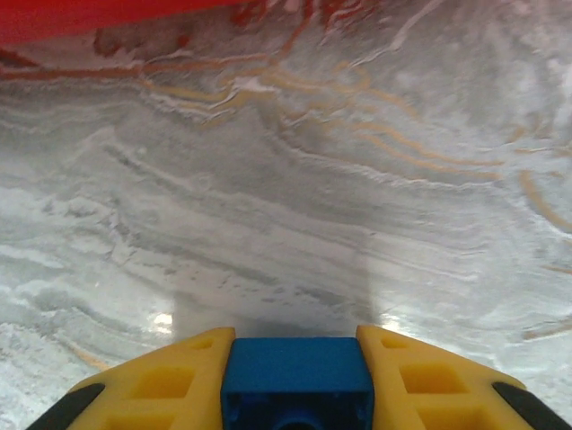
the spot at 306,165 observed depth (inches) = 4
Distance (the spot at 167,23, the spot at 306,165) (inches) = 2
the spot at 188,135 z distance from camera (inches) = 4
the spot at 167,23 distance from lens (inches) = 3
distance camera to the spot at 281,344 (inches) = 3
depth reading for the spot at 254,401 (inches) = 3
